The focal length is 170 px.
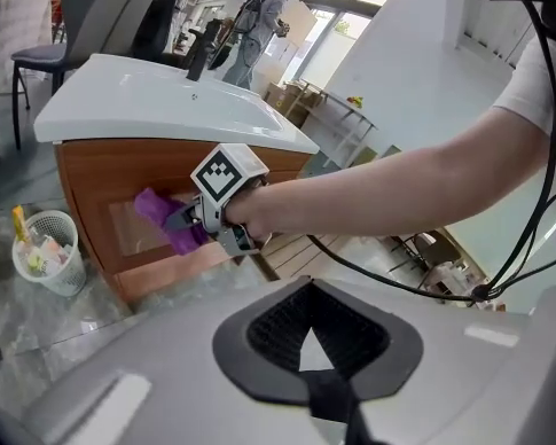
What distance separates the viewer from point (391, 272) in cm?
176.0

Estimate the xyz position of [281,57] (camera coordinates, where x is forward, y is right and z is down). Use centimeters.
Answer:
(234.8, -6.6, -300.2)

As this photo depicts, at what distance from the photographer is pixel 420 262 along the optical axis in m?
2.10

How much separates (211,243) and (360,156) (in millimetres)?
2387

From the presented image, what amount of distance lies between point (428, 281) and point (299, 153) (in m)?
2.71

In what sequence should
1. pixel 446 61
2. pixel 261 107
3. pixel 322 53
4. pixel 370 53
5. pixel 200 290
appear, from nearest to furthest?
pixel 261 107
pixel 200 290
pixel 446 61
pixel 370 53
pixel 322 53

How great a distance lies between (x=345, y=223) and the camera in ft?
0.65

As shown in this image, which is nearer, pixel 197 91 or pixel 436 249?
pixel 197 91

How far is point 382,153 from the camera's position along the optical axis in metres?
2.07

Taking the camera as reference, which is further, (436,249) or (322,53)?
(322,53)

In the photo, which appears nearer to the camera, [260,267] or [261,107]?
[261,107]

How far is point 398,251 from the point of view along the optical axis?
2193 mm

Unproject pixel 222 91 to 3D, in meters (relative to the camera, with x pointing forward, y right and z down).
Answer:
(0.491, -0.208, -0.440)

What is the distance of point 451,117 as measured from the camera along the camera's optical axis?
1278 mm

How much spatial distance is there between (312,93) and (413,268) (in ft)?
10.19

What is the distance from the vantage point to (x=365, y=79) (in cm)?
184.0

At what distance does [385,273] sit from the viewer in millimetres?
1700

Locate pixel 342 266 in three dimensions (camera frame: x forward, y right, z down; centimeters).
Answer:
(147.4, 56.1, 40.9)

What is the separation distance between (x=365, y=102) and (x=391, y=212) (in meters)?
2.78

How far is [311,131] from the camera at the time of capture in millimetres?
2546

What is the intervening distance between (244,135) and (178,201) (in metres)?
0.18

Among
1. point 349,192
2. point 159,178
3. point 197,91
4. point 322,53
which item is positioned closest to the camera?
point 349,192
